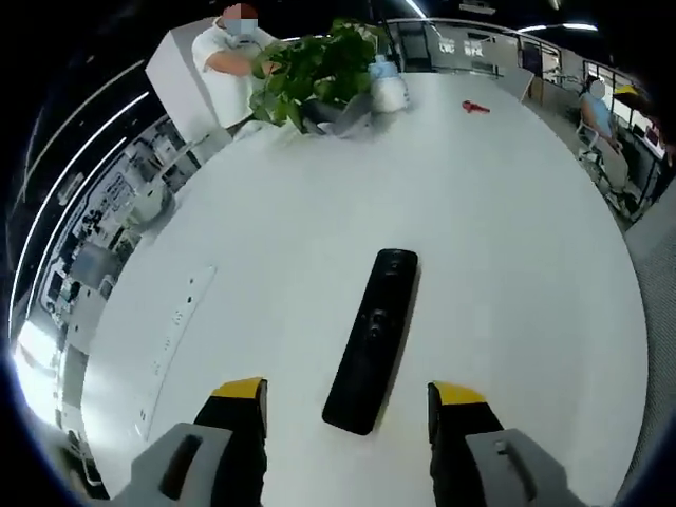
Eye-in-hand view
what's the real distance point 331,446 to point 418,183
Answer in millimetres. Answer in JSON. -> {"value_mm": 297}
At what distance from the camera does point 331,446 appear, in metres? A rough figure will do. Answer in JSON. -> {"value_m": 0.13}
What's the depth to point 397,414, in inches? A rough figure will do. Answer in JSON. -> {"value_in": 5}
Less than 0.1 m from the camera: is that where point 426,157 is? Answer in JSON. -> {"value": false}
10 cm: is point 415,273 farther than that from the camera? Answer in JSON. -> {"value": true}
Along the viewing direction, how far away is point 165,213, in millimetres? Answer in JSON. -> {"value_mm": 462}
